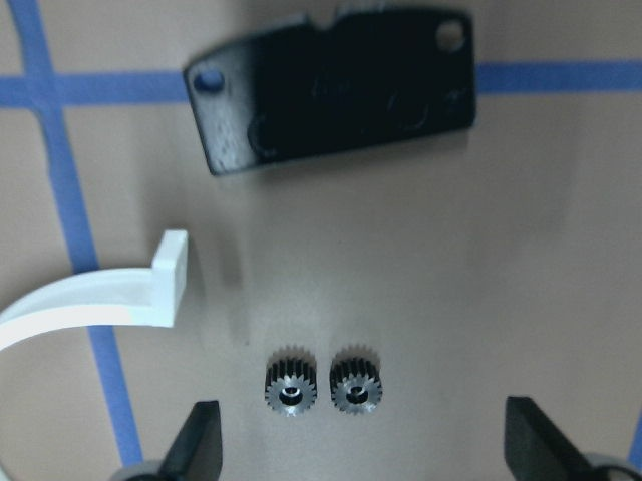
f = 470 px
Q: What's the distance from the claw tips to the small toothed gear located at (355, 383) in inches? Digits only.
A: 1.2
